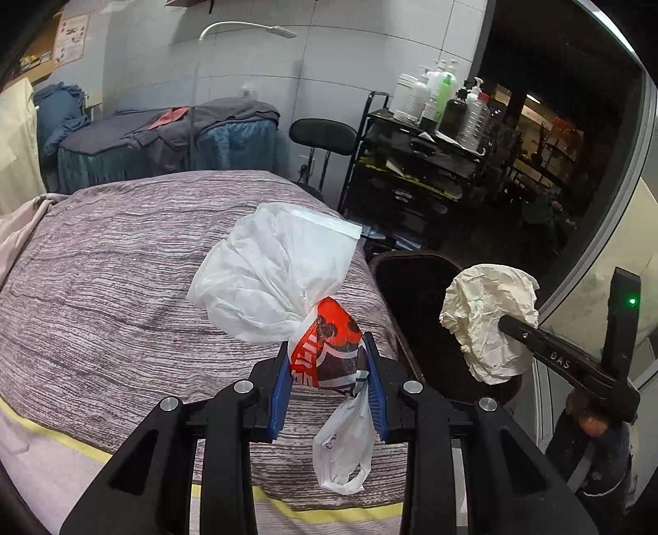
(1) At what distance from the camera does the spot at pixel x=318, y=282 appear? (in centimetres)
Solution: 11.2 cm
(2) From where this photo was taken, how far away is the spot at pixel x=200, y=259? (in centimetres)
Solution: 25.7 cm
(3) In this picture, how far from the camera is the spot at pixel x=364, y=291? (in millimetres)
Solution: 260 mm
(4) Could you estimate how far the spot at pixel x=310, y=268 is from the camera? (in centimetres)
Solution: 11.5 cm
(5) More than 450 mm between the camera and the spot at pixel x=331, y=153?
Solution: yes
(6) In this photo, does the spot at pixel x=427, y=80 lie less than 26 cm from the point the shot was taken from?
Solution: no
